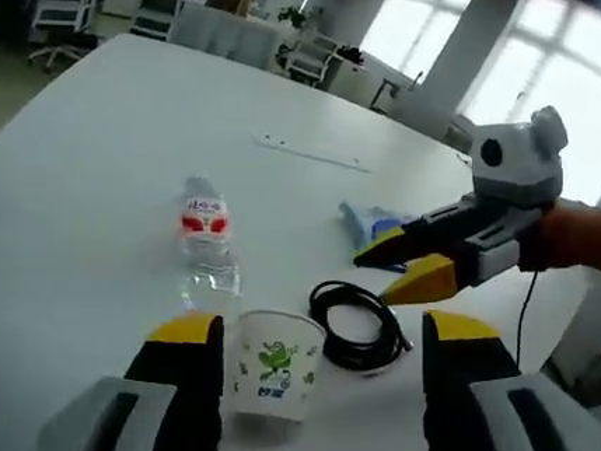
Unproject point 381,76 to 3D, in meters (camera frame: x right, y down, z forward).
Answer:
(1.002, -1.846, 3.243)

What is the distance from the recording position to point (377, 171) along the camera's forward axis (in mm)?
697

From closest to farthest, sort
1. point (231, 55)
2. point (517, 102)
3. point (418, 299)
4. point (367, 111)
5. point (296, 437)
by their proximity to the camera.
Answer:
point (418, 299), point (296, 437), point (231, 55), point (367, 111), point (517, 102)

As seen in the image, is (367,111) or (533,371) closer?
(533,371)

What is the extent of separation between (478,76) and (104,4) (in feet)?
17.80

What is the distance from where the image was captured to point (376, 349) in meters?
0.29

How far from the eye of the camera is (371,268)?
41.4 cm

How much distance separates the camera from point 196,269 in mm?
240

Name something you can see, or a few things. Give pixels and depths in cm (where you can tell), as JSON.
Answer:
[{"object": "white table", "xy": [63, 163]}, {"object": "blue packet", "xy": [371, 224], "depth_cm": 48.3}, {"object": "bottle", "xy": [203, 251], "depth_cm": 24.6}, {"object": "cable", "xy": [360, 328]}]

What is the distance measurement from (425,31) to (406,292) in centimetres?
405.2

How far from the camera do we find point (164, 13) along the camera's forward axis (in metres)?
1.92

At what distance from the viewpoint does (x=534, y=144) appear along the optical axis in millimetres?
165

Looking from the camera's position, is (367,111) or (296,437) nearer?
(296,437)

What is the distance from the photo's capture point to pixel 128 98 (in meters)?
0.46

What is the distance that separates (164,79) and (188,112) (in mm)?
178

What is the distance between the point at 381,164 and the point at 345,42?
4.72m

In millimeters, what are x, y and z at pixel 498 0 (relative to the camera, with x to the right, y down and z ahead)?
(2092, -2336, 1911)

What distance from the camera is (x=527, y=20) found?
1.71 m
